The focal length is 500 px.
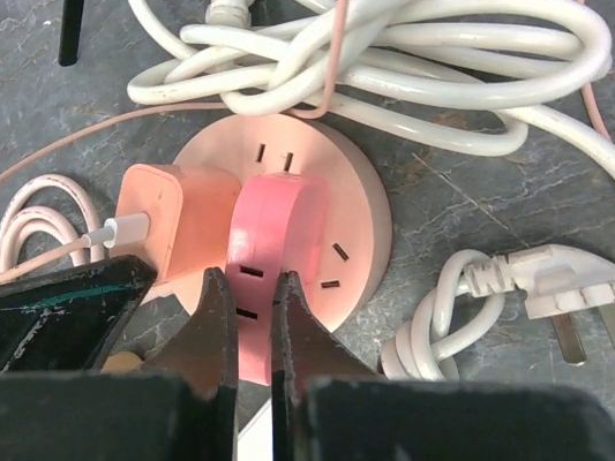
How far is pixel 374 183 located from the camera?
0.643 ft

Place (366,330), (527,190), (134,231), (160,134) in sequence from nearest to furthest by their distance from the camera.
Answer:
1. (134,231)
2. (527,190)
3. (366,330)
4. (160,134)

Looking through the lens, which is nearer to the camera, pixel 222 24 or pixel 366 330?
pixel 222 24

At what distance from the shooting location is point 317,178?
17.0 cm

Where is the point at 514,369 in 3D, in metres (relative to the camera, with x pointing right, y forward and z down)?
(0.079, 0.201, 0.054)

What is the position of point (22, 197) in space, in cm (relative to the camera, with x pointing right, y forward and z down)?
(-17.3, 28.7, -2.0)

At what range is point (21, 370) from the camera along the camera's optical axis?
0.469 ft

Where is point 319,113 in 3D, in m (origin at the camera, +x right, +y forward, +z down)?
(0.004, 0.183, -0.043)

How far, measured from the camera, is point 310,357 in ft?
0.28

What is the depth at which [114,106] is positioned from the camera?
26.1 cm

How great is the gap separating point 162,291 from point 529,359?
155 mm

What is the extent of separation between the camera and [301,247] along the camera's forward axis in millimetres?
158

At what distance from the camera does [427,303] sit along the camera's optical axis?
0.19 m

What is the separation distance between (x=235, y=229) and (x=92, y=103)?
0.18m

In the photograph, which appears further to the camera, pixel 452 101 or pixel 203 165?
pixel 203 165

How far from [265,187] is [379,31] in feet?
0.22

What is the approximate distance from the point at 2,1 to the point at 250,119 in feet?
0.69

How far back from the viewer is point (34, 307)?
0.15 m

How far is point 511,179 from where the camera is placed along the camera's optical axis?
0.635ft

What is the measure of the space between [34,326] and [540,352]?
0.589 feet

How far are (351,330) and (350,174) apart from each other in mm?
76

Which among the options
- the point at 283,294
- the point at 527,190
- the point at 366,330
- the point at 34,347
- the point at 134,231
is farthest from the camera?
the point at 366,330
